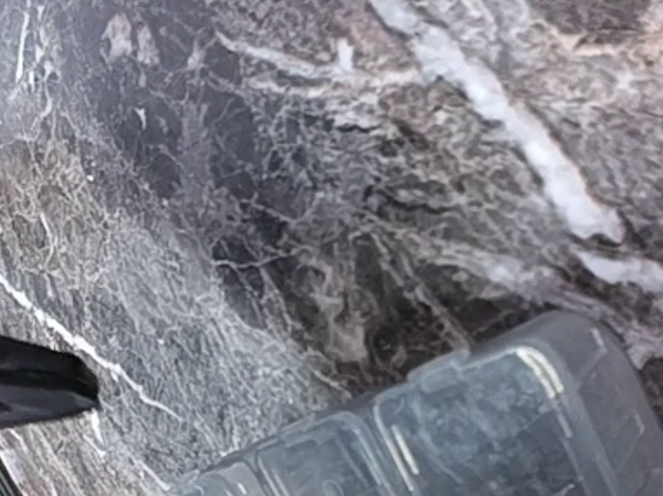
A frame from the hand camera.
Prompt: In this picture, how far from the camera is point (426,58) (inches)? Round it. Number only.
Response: 3

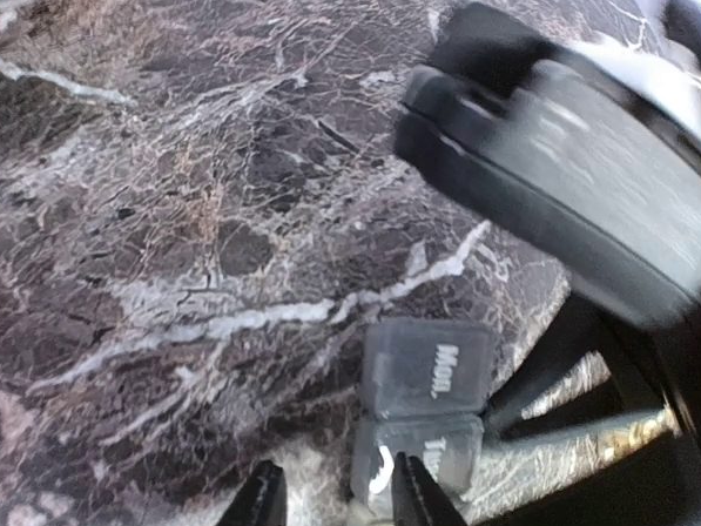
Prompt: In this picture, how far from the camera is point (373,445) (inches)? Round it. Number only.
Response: 4

